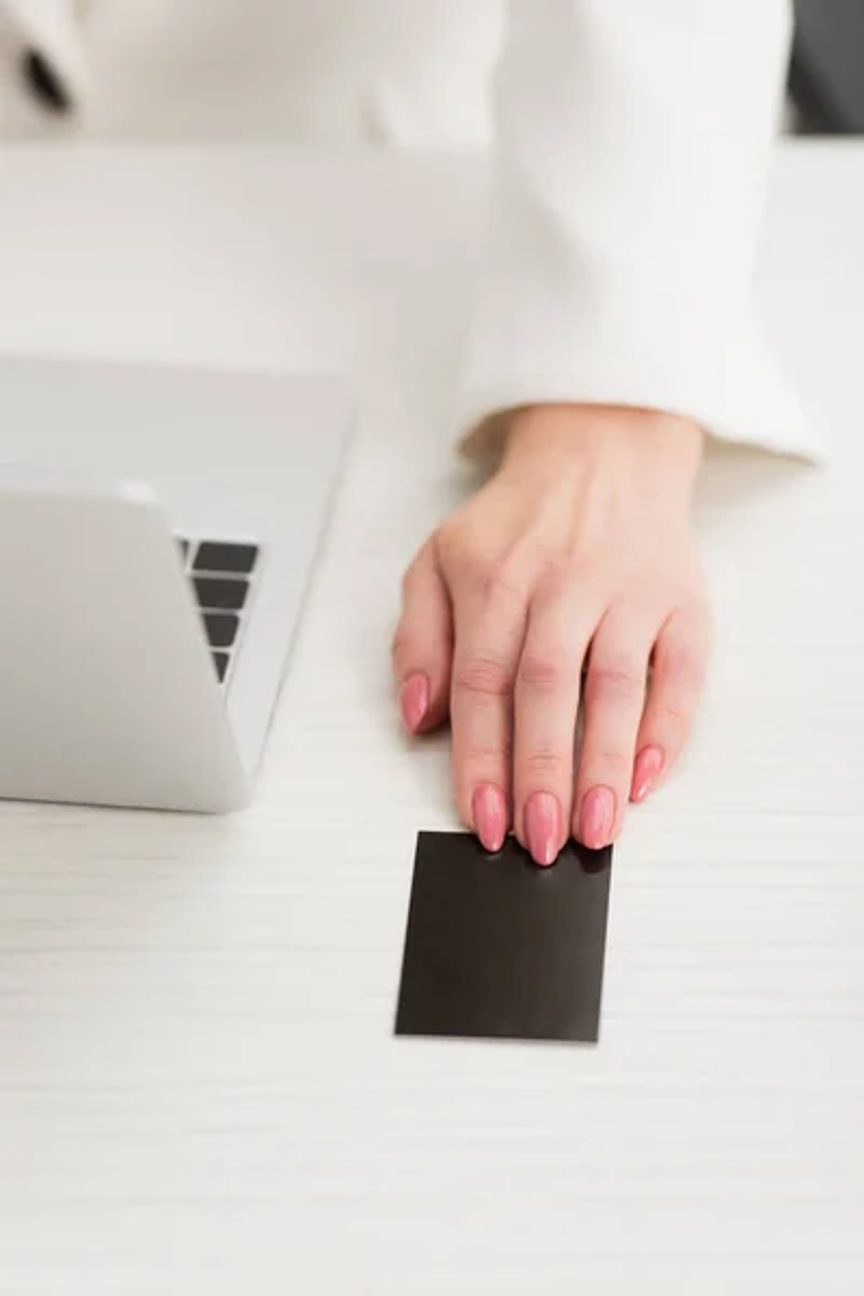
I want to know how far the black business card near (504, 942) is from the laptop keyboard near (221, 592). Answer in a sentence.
The laptop keyboard near (221, 592) lies at a distance from the black business card near (504, 942) of about 6.2 inches.
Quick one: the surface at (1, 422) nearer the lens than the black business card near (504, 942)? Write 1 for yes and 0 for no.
0
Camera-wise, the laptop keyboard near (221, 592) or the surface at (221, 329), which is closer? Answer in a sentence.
Between the surface at (221, 329) and the laptop keyboard near (221, 592), the nearer to the camera turns out to be the laptop keyboard near (221, 592).
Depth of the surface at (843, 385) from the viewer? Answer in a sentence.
From the lens, the surface at (843, 385) is about 32.8 inches away.
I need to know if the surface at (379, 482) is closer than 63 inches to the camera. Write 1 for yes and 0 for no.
1
